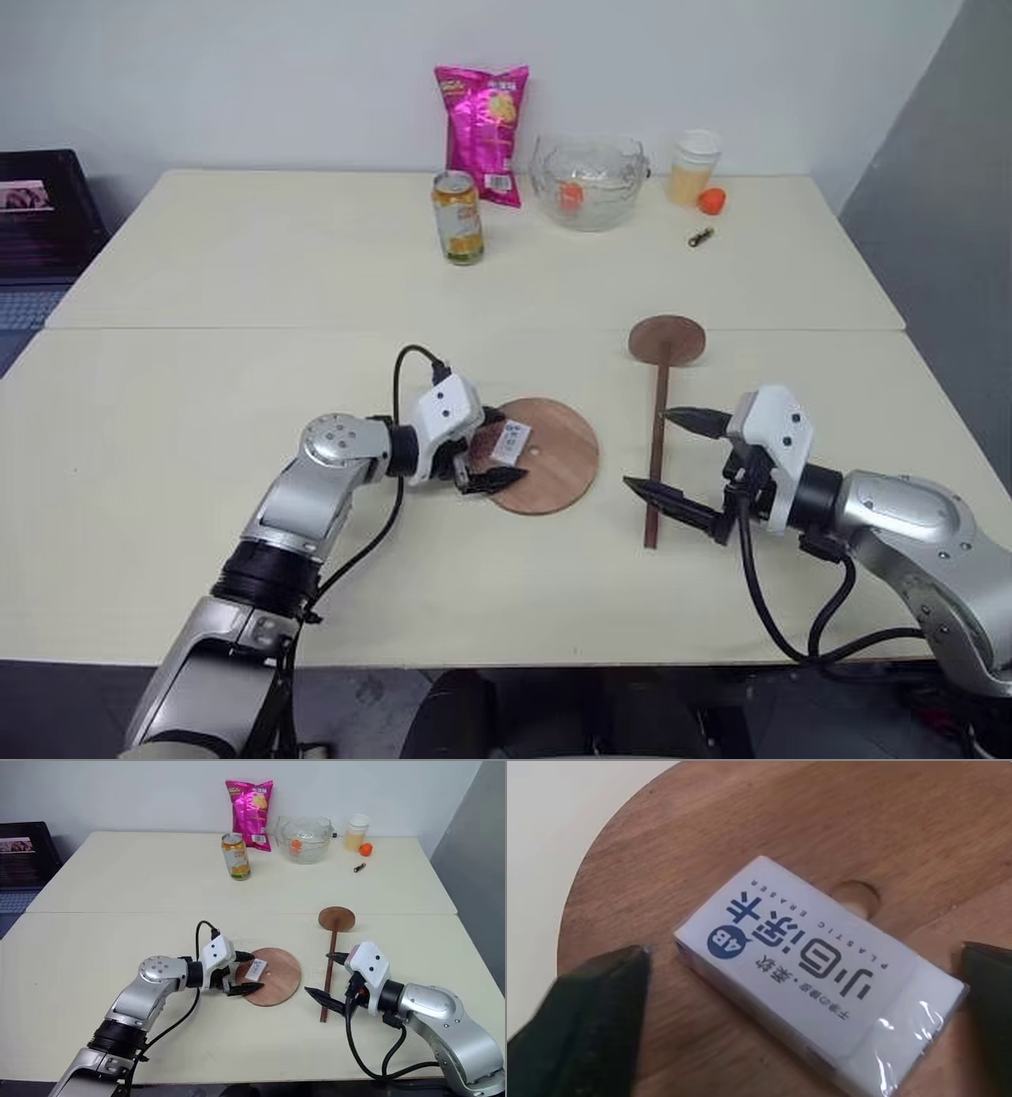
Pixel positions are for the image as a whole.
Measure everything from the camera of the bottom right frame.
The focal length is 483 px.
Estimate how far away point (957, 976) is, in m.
0.10
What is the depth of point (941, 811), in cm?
13.0
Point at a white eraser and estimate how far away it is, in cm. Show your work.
Position in the image: (821, 979)
Opposite edges: (712, 896), (923, 1053)
Size in pixels = √((923 − 712)² + (1053 − 896)²) = 263 px
Actual size ≈ 5.2 cm
Distance = focal length × actual size ÷ size in pixels = 483 × 5.2 ÷ 263 = 9.5 cm
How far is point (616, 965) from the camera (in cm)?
9.6
